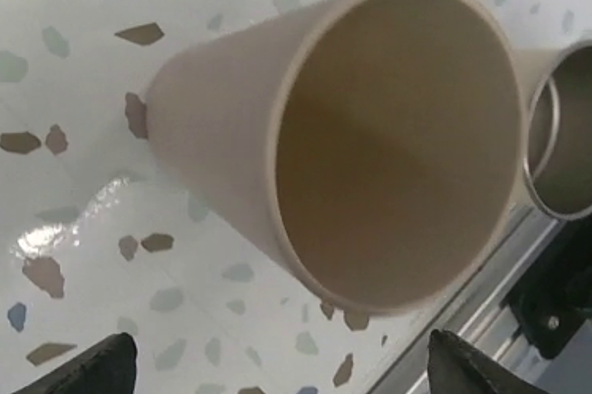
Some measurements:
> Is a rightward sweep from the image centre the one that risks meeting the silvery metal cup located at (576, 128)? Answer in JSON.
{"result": "yes"}
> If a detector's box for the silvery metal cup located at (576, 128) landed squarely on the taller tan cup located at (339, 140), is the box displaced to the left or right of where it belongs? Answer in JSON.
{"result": "left"}
